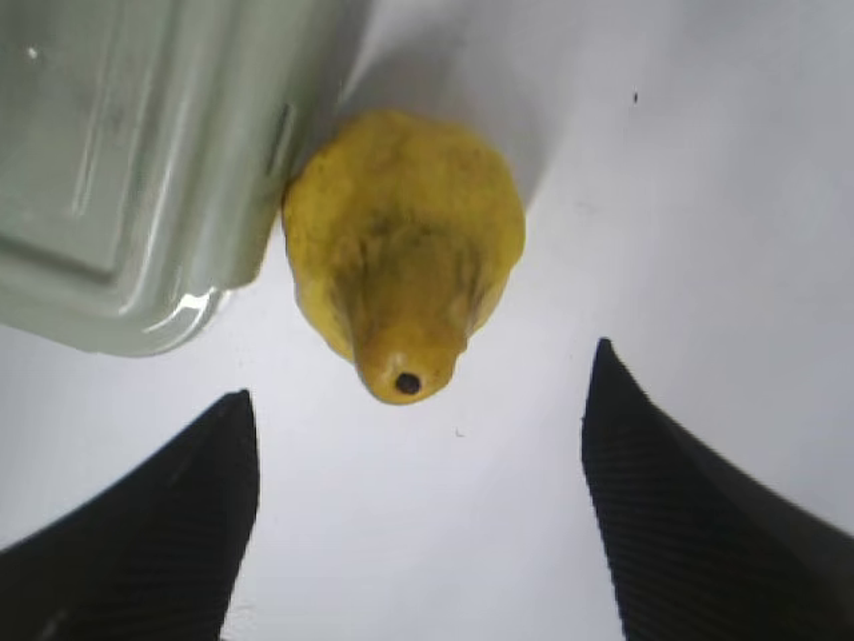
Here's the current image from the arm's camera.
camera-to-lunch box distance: 6in.
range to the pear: 6in.
